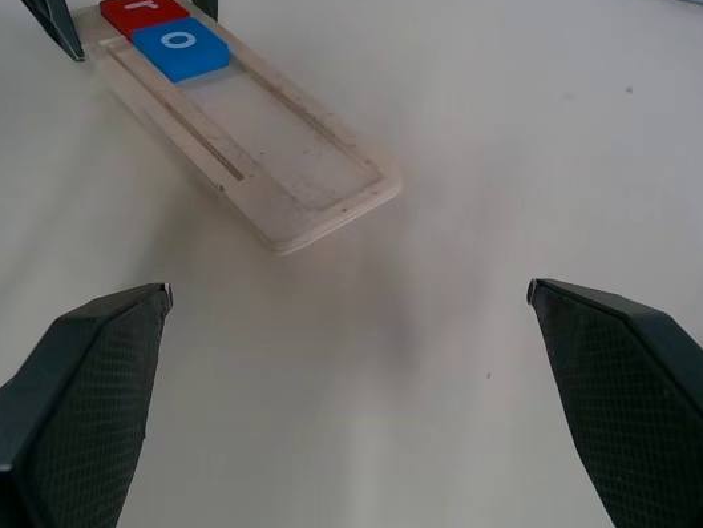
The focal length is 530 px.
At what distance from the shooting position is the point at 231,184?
0.203 meters

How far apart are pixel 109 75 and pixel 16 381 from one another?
0.210m

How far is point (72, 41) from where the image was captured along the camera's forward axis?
0.228m

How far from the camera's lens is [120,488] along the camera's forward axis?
7.4cm

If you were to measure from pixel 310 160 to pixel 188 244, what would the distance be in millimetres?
64

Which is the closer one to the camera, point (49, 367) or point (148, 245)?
point (49, 367)

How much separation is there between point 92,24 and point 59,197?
11.2 centimetres

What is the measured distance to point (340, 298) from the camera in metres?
0.195

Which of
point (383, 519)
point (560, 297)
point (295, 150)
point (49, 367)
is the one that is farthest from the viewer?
point (295, 150)

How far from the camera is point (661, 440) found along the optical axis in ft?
0.218

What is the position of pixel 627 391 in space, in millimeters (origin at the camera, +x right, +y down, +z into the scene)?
(38, 17, 73)

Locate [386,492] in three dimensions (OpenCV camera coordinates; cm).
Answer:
(1.0, 6.9, 15.9)

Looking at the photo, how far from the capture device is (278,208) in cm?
20.2

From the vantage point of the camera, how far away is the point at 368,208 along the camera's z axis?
0.717 ft

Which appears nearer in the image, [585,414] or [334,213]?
[585,414]

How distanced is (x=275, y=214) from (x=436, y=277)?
0.068m

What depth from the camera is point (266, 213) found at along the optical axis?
199mm

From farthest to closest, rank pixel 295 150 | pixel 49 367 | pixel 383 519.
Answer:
1. pixel 295 150
2. pixel 383 519
3. pixel 49 367

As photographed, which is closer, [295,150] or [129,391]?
[129,391]

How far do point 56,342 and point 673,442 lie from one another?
0.079 metres

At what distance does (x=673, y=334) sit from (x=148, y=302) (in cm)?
8.1

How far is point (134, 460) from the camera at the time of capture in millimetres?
81

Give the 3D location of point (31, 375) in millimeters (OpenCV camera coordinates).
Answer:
(-40, 14, 63)
